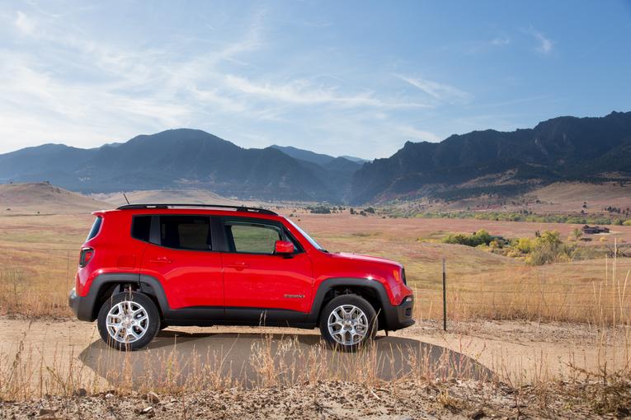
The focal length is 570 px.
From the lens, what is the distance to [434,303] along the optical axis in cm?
1755

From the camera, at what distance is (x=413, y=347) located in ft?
29.8

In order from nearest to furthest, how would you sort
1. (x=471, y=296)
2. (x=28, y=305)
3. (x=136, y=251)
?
(x=136, y=251) < (x=28, y=305) < (x=471, y=296)

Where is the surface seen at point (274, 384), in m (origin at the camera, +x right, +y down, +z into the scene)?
(-0.46, 1.95, 6.37)

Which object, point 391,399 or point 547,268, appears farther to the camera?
point 547,268

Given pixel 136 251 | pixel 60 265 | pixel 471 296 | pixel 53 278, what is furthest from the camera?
pixel 60 265

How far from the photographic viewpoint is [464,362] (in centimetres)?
805

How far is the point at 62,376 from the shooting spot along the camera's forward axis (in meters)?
6.57

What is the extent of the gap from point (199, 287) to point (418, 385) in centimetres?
333

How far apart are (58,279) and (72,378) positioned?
23.6 metres

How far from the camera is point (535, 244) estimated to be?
52.3 meters

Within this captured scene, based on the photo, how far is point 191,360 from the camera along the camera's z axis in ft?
25.5

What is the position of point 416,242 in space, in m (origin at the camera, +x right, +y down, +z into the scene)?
(10.21, 3.28, 57.31)

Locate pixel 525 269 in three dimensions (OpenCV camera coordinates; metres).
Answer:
(12.26, 3.49, 33.22)

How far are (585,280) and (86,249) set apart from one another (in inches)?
1054

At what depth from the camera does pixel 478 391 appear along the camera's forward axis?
6.29 m

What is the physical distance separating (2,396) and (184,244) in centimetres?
311

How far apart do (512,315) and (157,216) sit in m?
8.25

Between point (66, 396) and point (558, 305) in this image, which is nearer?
point (66, 396)

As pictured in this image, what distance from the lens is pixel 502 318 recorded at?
1254 centimetres

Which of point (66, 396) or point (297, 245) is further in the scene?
point (297, 245)

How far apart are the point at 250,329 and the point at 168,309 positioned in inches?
98.9

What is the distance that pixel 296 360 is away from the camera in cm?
790
